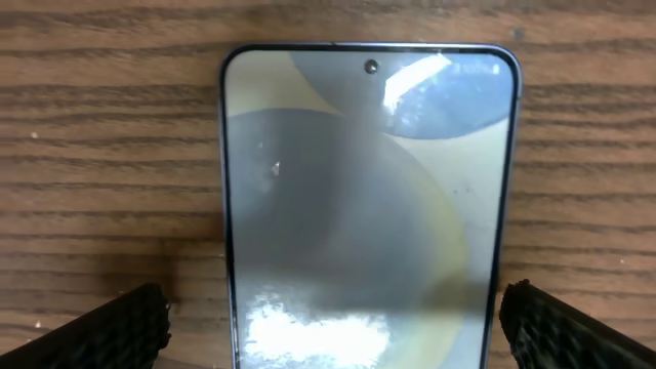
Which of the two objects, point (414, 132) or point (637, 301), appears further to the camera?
point (637, 301)

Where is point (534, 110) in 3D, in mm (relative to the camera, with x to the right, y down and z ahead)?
(58, -21, 93)

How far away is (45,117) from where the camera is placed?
0.090 metres

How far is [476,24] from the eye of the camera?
0.288 feet

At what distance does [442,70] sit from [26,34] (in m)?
0.107

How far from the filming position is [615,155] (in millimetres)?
96

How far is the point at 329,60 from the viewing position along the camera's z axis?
0.081 m

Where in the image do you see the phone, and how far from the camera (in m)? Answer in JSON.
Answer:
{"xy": [370, 205], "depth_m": 0.089}

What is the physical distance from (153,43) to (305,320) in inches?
3.38

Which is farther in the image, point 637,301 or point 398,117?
point 637,301

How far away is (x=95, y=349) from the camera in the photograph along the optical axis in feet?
0.216

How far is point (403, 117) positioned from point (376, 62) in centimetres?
1.5

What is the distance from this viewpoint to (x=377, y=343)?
9.6 centimetres

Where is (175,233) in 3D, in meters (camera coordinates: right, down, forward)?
(-0.045, 0.014, 0.097)

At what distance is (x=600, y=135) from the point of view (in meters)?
0.094

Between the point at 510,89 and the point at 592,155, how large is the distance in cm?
3.7

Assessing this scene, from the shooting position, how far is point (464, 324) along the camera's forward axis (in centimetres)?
9.6
